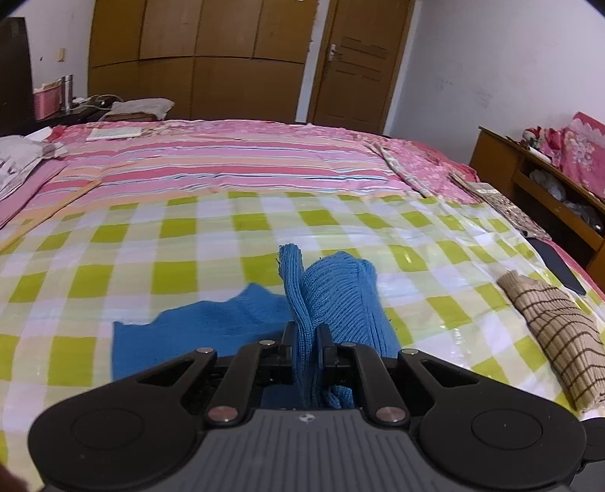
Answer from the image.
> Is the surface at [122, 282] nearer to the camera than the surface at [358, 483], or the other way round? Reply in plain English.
Of the surface at [358, 483] and the surface at [122, 282], the shallower in depth is the surface at [358, 483].
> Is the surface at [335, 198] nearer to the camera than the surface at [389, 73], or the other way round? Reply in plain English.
Of the surface at [389, 73] and the surface at [335, 198], the shallower in depth is the surface at [335, 198].
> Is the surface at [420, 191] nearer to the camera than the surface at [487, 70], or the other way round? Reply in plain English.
Of the surface at [487, 70] and the surface at [420, 191], the shallower in depth is the surface at [420, 191].
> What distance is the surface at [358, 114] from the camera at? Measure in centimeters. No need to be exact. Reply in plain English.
The surface at [358, 114] appears at a camera distance of 274 cm.
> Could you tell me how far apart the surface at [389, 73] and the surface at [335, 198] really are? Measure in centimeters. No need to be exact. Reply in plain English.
A string stretched from the surface at [389, 73] to the surface at [335, 198] would measure 275 cm.
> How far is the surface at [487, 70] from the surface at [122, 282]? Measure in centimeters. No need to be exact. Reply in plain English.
Measured in 3D, the distance from the surface at [487, 70] to the surface at [122, 282] is 257 cm.
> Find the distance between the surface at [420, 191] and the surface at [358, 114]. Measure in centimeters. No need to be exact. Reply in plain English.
The segment joining the surface at [420, 191] and the surface at [358, 114] has a length of 241 cm.
